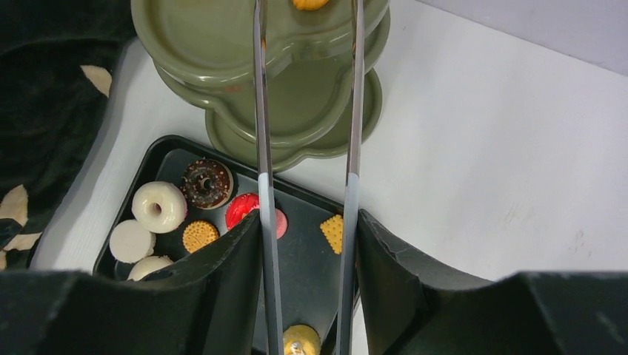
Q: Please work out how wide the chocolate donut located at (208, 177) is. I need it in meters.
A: 0.067
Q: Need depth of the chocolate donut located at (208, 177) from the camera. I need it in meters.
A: 0.429
